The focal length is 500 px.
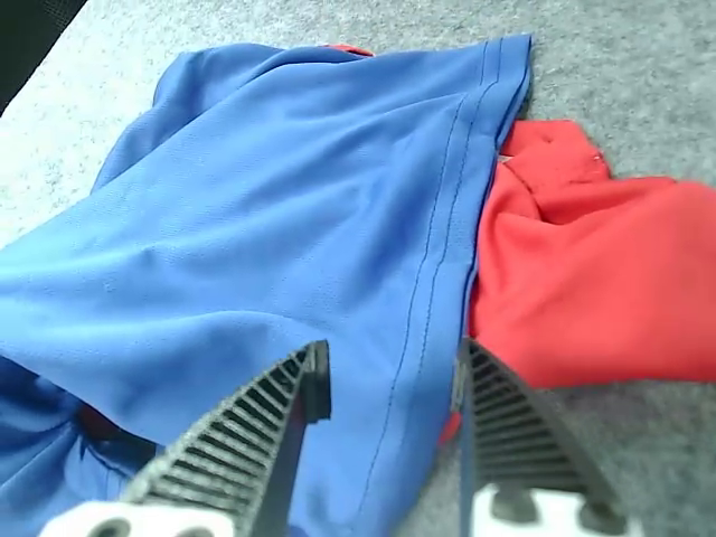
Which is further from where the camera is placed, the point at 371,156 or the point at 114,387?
the point at 371,156

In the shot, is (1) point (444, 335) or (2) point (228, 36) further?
(2) point (228, 36)

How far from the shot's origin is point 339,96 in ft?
0.740

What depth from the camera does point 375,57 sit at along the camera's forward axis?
9.23 inches

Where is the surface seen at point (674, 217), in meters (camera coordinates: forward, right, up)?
(0.149, 0.094, 0.015)

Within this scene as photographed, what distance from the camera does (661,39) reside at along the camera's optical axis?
20.7 cm

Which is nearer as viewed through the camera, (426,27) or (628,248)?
(628,248)

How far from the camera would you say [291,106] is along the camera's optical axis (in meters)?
0.223

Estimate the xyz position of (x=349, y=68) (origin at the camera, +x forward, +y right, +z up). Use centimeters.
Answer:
(23.0, -0.3, 9.1)

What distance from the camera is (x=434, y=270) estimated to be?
17.7cm

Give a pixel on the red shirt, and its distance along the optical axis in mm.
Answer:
(582, 270), 150 mm

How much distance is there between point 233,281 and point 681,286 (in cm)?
15.0

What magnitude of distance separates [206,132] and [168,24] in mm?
163

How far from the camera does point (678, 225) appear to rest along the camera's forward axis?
0.148 m

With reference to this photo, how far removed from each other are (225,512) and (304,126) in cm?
17.1

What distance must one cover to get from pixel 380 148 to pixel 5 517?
0.189 m

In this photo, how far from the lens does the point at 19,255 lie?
7.91 inches

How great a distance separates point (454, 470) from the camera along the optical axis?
0.541 ft
